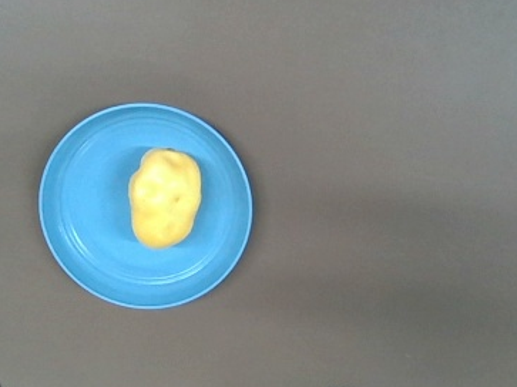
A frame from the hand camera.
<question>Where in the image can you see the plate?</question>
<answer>(x=76, y=212)</answer>
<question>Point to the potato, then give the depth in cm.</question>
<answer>(x=164, y=198), 47.5 centimeters</answer>
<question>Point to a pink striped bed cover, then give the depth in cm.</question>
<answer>This photo doesn't show any pink striped bed cover.</answer>
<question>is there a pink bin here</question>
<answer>no</answer>
